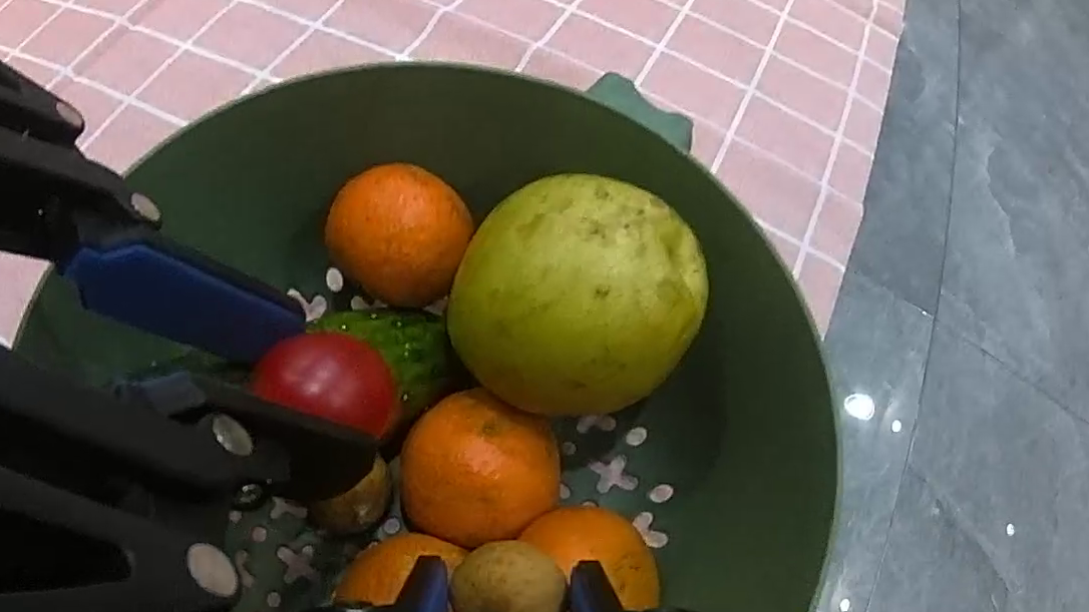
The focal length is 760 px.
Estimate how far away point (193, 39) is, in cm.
29.2
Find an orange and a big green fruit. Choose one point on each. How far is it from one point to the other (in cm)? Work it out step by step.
Orange: at (397, 233), depth ≈ 19.4 cm
Big green fruit: at (581, 283), depth ≈ 16.6 cm
Difference across the image ≈ 4.9 cm
Depth difference = 19.4 - 16.6 = 2.8 cm
Total distance = sqrt(difference across the image^2 + depth difference^2) = sqrt(4.9^2 + 2.8^2) = 5.6 cm
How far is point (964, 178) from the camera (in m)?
0.90
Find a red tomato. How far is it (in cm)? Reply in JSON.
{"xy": [324, 374], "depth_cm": 14.3}
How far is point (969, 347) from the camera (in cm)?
78.4
